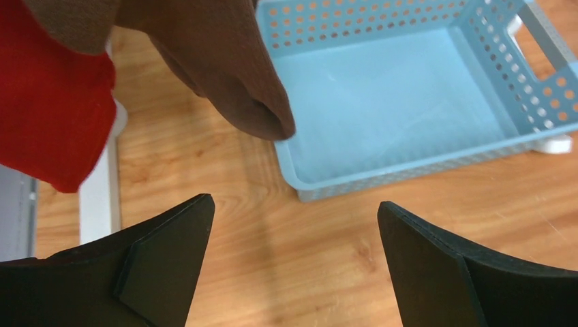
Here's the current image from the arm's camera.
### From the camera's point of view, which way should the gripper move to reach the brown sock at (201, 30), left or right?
left

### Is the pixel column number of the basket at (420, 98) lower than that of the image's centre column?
no

